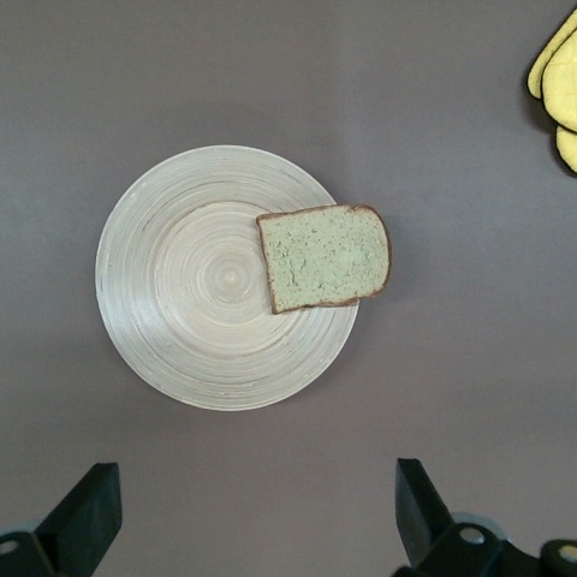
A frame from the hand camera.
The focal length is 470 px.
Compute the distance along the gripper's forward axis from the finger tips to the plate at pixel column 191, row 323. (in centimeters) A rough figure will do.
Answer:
~40 cm
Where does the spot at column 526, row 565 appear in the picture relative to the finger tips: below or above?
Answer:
Below
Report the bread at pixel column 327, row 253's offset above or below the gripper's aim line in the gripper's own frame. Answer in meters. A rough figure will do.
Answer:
Up 0.08 m
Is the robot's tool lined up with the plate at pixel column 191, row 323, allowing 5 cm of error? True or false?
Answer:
False
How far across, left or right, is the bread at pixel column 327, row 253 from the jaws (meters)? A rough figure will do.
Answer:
Right 0.05 m
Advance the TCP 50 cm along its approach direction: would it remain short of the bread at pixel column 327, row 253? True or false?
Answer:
False
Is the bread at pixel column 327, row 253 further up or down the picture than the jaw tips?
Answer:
Up
